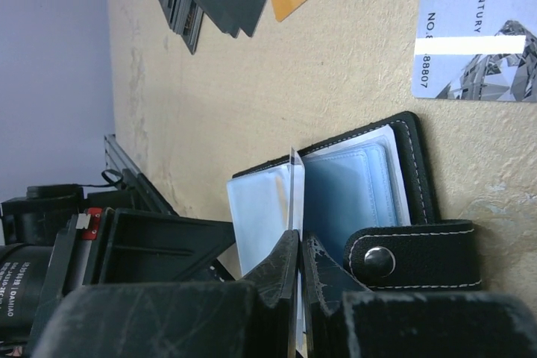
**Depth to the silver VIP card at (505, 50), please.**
roughly 3.7 inches

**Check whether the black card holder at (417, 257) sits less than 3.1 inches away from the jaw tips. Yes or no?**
yes

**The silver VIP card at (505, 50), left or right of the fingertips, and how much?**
right by 2.4 inches

